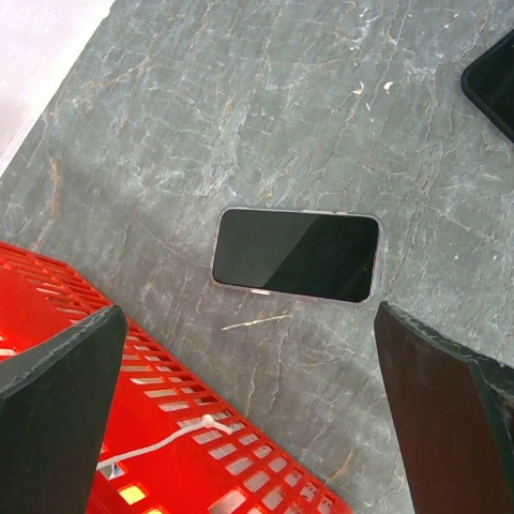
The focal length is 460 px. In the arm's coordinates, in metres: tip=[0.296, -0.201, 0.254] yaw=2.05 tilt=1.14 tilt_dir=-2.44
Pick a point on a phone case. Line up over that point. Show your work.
Phone case: pixel (486, 111)
Where the gripper would land: (388, 337)
Gap right in the image ≈ 0.087 m
Gap up in the image ≈ 0.167 m
Image right, in the arm's axes = (cos(yaw), sin(yaw)) = (cos(2.05), sin(2.05)) = (-0.461, 0.887)
Image up, in the arm's axes = (-sin(yaw), cos(yaw)) = (-0.887, -0.461)
Move = gap right · image right + gap up · image up = 0.087 · (-0.461, 0.887) + 0.167 · (-0.887, -0.461) = (-0.188, 0.000) m
Goal = tip + move = (0.296, -0.201) + (-0.188, 0.000) = (0.108, -0.201) m
Distance to move = √((-0.188)² + 0.000²) = 0.188 m
Lined up before the move (within 0.02 m)? 0.188 ≥ 0.02, so no
